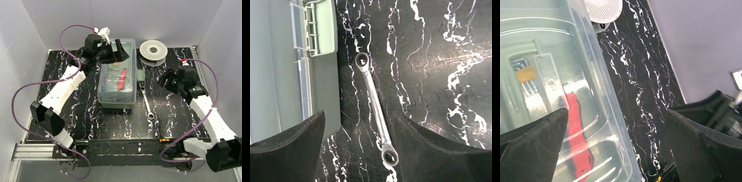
(1) How far does the green latch at 320,28 sit from the gripper fingertips? Use m.
Solution: I estimate 0.18 meters.
